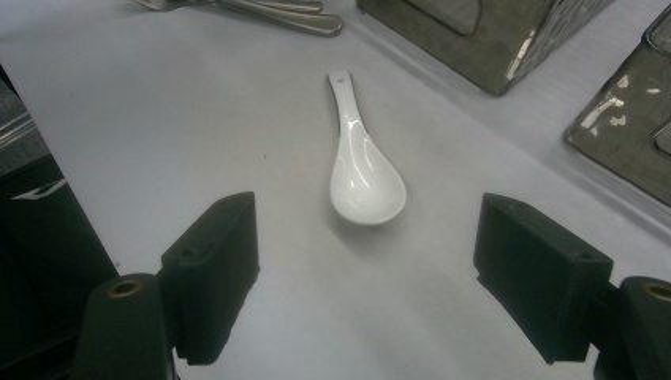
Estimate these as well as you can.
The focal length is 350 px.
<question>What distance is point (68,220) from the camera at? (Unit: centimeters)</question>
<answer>27.3 cm</answer>
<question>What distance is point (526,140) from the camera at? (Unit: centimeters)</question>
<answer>22.6 cm</answer>
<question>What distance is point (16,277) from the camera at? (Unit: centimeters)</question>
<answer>24.0 cm</answer>
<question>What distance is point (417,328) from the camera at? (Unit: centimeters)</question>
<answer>17.8 cm</answer>
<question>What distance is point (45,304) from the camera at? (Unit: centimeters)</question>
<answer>24.1 cm</answer>
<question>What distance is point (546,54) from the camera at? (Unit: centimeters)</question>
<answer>24.8 cm</answer>
